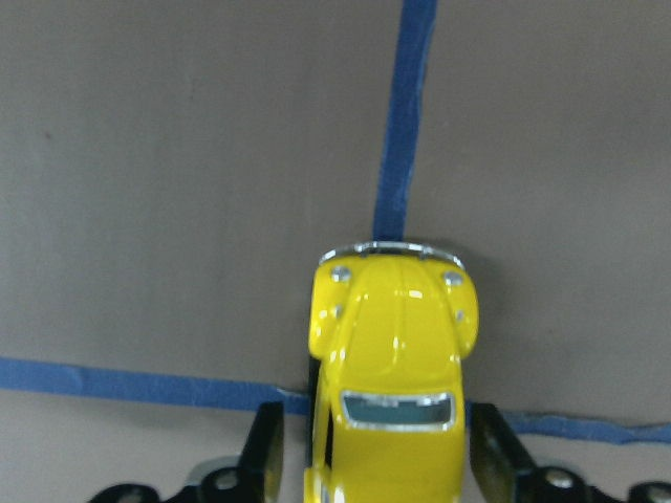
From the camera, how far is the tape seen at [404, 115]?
0.148 metres.
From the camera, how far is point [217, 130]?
0.146 metres.
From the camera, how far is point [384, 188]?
0.151 metres.
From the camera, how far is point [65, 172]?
0.146 metres.
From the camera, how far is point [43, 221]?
0.147 metres.
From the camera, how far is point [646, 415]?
0.169 metres.
